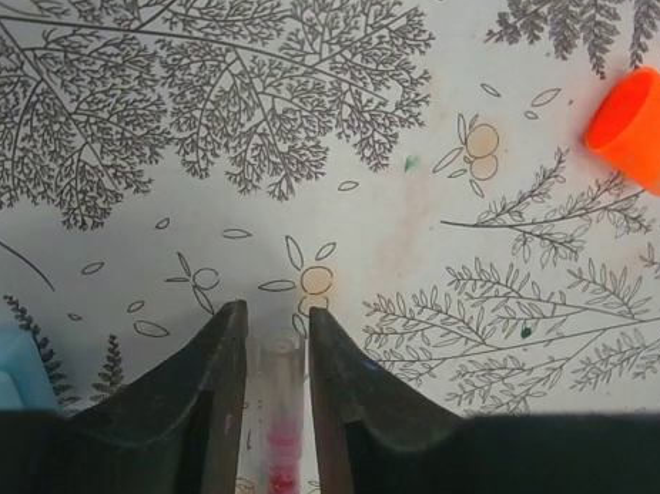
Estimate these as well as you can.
From the wrist camera, does the orange cap show up left or right of the gripper? -> My answer: right.
what's the forward distance to the orange cap from the fingertips along the tool axis
A rough figure will do. -> Around 0.04m forward.
